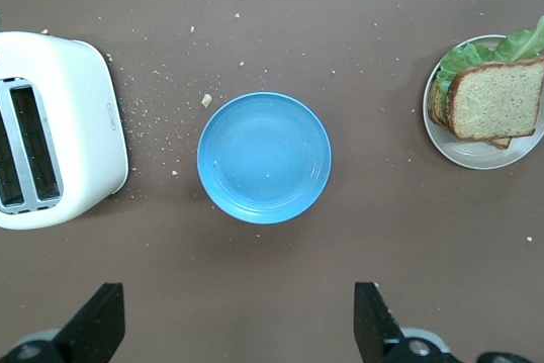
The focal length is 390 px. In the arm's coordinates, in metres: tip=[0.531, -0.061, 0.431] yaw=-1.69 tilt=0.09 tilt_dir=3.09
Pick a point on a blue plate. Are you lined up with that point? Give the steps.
Blue plate: pixel (265, 151)
Spot straight below the gripper: (256, 134)
Error right in the image ≈ 0.013 m
Error up in the image ≈ -0.025 m
Image right, in the arm's axes = (cos(yaw), sin(yaw)) = (cos(-1.69), sin(-1.69)) = (-0.119, -0.993)
Image up, in the arm's axes = (-sin(yaw), cos(yaw)) = (0.993, -0.119)
Move = error right × image right + error up × image up = 0.013 × (-0.119, -0.993) + (-0.025) × (0.993, -0.119) = (-0.026, -0.010) m
New position = tip + move = (0.531, -0.061) + (-0.026, -0.010) = (0.505, -0.071) m
Length of the move = √((-0.026)² + (-0.010)²) = 0.028 m
Lined up (within 0.02 m)? 0.028 ≥ 0.02, so no
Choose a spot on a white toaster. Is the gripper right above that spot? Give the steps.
White toaster: pixel (31, 97)
Spot straight below the gripper: (256, 134)
Error right in the image ≈ -0.249 m
Error up in the image ≈ 0.070 m
Image right, in the arm's axes = (cos(yaw), sin(yaw)) = (cos(-1.69), sin(-1.69)) = (-0.119, -0.993)
Image up, in the arm's axes = (-sin(yaw), cos(yaw)) = (0.993, -0.119)
Move = error right × image right + error up × image up = -0.249 × (-0.119, -0.993) + 0.070 × (0.993, -0.119) = (0.099, 0.239) m
New position = tip + move = (0.531, -0.061) + (0.099, 0.239) = (0.630, 0.178) m
Length of the move = √(0.099² + 0.239²) = 0.259 m
Lined up (within 0.02 m)? 0.259 ≥ 0.02, so no
